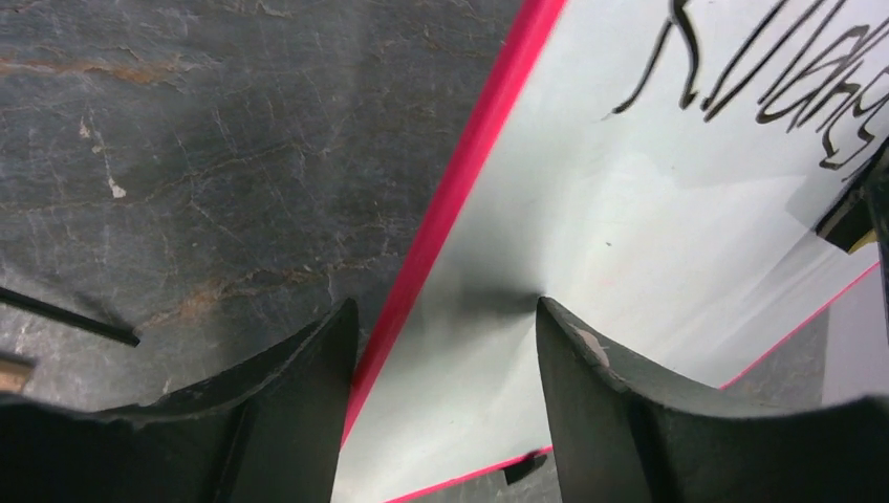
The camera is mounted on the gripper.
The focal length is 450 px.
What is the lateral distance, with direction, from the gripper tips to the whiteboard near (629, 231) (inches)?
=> Right 2.3 in.
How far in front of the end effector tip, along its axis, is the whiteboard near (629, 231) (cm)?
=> Around 1.7 cm.
